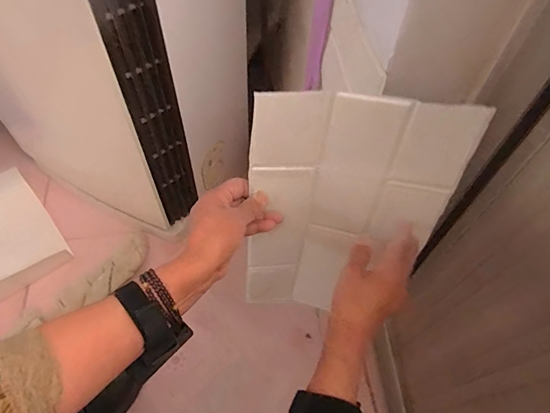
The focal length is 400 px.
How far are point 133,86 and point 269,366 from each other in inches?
22.20

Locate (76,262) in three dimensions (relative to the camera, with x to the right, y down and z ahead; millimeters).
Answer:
(-436, 124, 891)

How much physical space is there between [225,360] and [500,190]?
23.74 inches

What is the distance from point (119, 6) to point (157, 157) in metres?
0.28

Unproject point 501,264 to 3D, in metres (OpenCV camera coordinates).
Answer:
(0.248, 0.064, 0.424)

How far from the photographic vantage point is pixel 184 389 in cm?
76.9

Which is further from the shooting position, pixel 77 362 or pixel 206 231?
pixel 206 231

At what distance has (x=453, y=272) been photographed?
0.53 metres

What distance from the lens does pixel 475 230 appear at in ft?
1.53

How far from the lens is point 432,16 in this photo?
1.127ft

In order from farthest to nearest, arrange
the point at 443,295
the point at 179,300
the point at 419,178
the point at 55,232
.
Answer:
the point at 55,232 > the point at 443,295 > the point at 419,178 > the point at 179,300

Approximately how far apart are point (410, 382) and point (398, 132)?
0.49 m

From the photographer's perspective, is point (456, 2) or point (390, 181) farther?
point (390, 181)

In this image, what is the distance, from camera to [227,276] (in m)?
0.82

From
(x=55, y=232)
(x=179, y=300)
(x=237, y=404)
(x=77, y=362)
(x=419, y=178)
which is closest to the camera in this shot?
(x=77, y=362)

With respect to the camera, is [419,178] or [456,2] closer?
[456,2]

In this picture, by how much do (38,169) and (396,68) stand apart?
98.5cm

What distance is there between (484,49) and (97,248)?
33.09 inches

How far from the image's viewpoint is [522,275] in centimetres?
39.0

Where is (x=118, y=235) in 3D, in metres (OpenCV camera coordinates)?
(-0.358, 0.066, 0.925)

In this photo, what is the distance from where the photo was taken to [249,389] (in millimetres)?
769

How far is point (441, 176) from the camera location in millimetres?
423

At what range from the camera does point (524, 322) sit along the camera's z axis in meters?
0.39
